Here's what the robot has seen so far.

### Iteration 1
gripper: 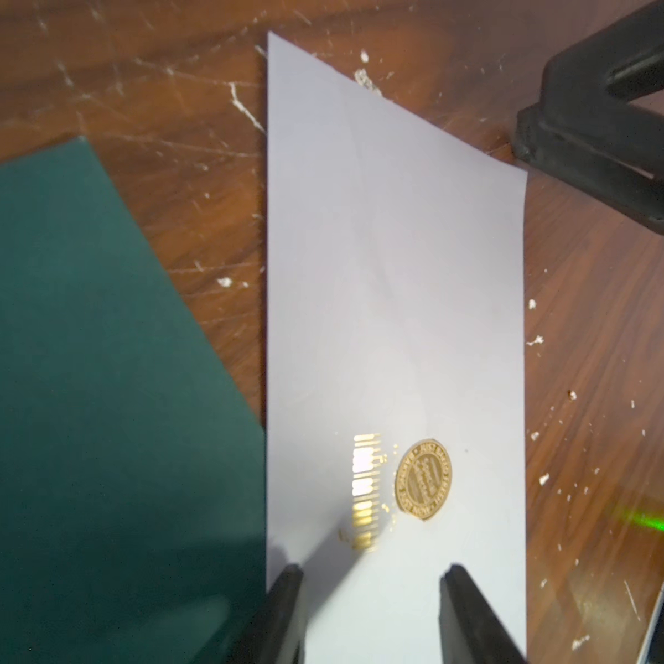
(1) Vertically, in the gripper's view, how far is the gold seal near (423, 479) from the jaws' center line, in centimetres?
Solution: Up by 0.2 centimeters.

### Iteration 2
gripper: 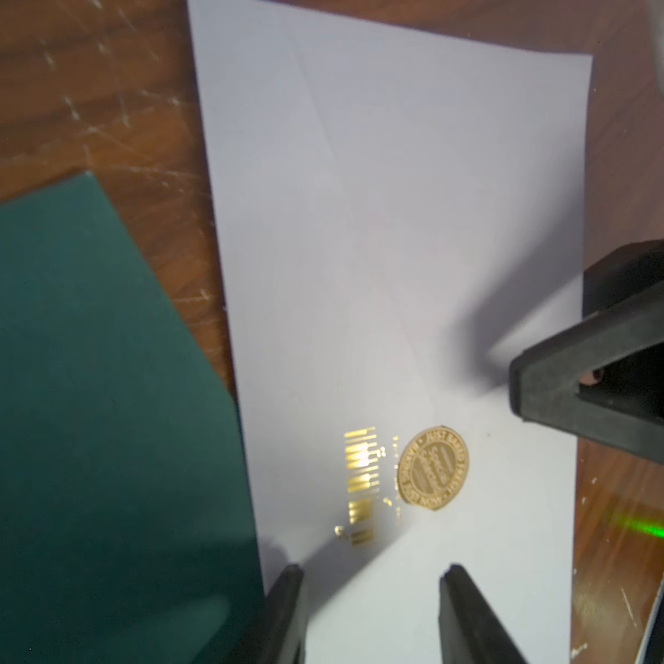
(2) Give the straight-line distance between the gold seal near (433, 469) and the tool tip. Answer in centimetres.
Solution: About 3.6 centimeters.

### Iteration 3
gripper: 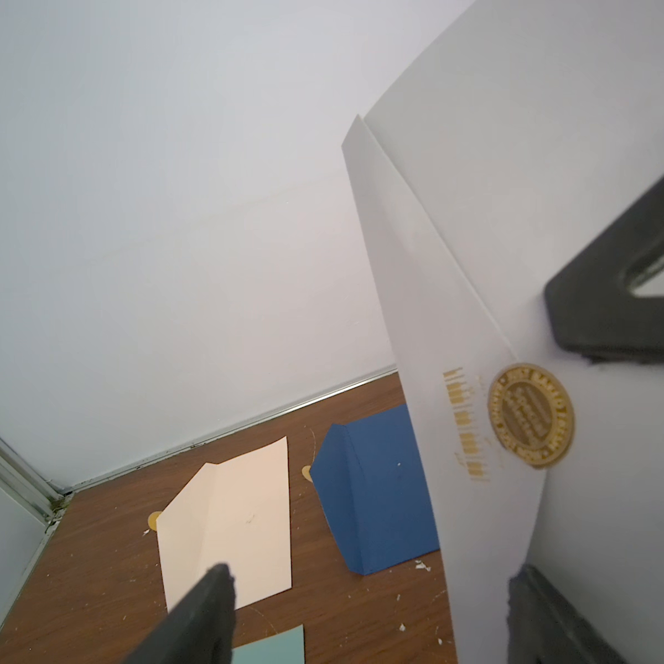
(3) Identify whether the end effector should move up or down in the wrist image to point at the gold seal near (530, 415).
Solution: Up.
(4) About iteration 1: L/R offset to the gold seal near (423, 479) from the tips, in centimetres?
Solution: Right by 1.8 centimeters.
